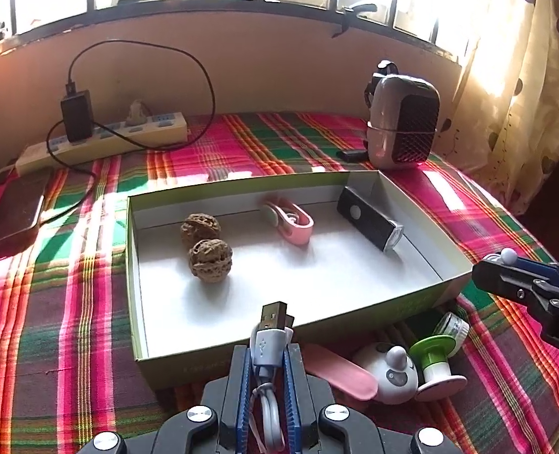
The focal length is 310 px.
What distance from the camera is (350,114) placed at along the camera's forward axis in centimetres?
61.0

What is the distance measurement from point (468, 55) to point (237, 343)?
0.858 m

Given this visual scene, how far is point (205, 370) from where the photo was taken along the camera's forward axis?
14.0cm

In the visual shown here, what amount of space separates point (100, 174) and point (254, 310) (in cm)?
26.9

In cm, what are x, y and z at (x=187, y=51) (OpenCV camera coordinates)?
(-14.4, -29.8, 43.0)

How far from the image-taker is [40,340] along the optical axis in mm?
146

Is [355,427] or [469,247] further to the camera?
[469,247]

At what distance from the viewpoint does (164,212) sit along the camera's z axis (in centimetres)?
24.1

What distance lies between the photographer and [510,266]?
0.456 ft

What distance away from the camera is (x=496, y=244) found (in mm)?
304

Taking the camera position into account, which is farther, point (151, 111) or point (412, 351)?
point (151, 111)

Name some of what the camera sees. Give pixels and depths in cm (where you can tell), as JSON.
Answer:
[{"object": "black flashlight", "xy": [369, 224], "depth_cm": 26.2}, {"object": "white panda toy", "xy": [388, 374], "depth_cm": 14.2}, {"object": "phone", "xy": [15, 214], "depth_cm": 23.1}, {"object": "shallow green-edged box", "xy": [215, 358], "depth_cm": 13.6}, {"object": "black charger", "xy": [77, 116], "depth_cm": 33.3}, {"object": "white USB cable", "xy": [270, 335]}]

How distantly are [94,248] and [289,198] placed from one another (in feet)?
0.584

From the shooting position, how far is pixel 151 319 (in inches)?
6.85

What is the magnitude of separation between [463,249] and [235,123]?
385mm

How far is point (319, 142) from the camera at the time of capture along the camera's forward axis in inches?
17.81

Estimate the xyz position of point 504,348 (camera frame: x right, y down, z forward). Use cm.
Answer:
(18.7, 9.0, 18.5)

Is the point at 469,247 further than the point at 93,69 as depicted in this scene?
No
